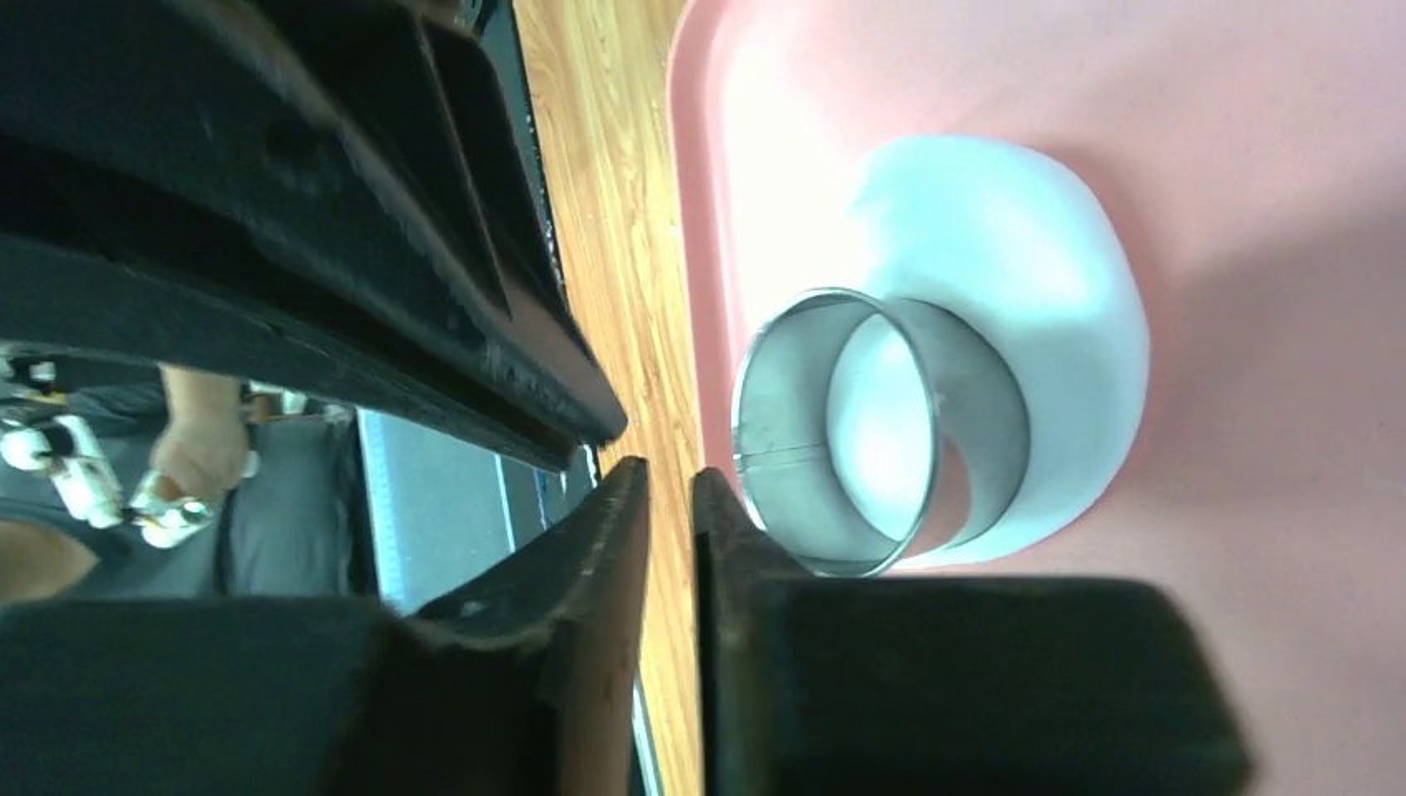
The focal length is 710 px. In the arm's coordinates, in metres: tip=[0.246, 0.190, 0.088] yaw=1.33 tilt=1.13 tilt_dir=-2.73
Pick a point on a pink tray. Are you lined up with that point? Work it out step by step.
Pink tray: at (1217, 108)
Spot straight below the gripper: (892, 446)
Error right in the picture ~ 0.073 m
Error up in the picture ~ 0.071 m
Picture right, in the arm's axes = (cos(yaw), sin(yaw)) = (cos(1.33), sin(1.33)) = (0.238, 0.971)
Picture up, in the arm's axes = (-sin(yaw), cos(yaw)) = (-0.971, 0.238)
Move = error right * picture right + error up * picture up = 0.073 * (0.238, 0.971) + 0.071 * (-0.971, 0.238) = (-0.052, 0.088) m
Goal = tip + move = (0.246, 0.190) + (-0.052, 0.088) = (0.194, 0.278) m
Distance to move = sqrt((-0.052)**2 + 0.088**2) = 0.102 m
Lined up (within 0.02 m)? 0.102 >= 0.02, so no
